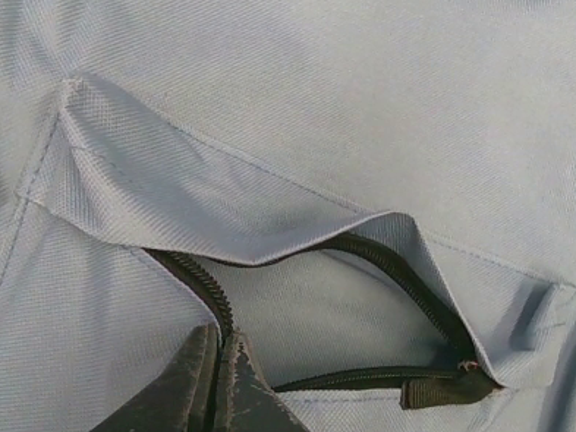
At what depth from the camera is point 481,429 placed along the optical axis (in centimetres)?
23.2

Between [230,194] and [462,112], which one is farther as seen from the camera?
[462,112]

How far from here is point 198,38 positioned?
21.0cm

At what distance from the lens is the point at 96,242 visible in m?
0.193

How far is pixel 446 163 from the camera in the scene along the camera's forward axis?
9.30 inches

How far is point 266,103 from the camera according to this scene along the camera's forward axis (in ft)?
0.709

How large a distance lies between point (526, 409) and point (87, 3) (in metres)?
0.234

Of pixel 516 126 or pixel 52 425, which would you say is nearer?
pixel 52 425

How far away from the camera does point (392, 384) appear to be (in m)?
0.219

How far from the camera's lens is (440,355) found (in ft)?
0.751

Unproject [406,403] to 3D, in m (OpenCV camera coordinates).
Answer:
(0.046, 0.072, 0.219)

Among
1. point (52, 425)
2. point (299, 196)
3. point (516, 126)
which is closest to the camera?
point (52, 425)

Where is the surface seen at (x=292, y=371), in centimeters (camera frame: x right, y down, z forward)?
(0.2, 5.9, 21.4)

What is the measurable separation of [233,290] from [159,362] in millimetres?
37

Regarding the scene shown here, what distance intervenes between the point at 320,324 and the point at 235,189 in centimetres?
6.0

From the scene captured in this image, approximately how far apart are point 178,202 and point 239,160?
0.097ft

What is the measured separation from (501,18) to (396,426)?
171mm

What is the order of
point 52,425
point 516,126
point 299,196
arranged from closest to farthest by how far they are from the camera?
point 52,425
point 299,196
point 516,126

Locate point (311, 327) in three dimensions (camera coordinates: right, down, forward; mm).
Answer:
(9, 42, 216)

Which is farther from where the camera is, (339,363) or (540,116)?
(540,116)

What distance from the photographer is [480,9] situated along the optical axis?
0.241 metres

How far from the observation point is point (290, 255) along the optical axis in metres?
0.205

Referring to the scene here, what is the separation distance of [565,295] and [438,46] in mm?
117
